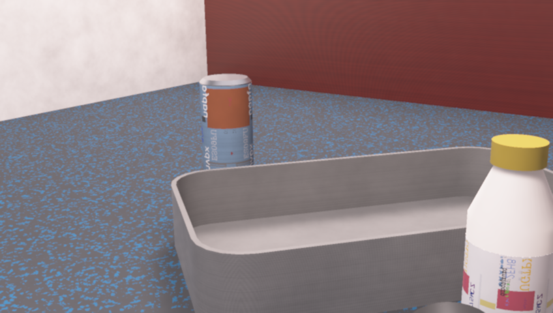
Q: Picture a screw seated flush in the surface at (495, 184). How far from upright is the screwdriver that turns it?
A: 66 deg
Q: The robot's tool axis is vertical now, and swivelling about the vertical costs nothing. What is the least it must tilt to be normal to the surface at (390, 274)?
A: 90 deg
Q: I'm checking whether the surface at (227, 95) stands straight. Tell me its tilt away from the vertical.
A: 0 deg
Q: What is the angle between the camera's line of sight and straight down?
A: 74 deg
